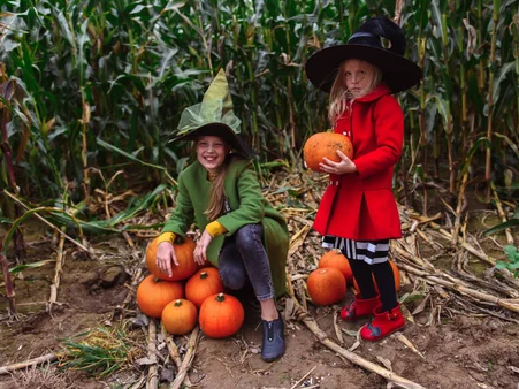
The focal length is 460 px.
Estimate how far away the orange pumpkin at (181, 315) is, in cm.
236.1
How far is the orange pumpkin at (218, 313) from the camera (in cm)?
228.7
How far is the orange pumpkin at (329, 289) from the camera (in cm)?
257.2
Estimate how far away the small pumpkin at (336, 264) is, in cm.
273.0
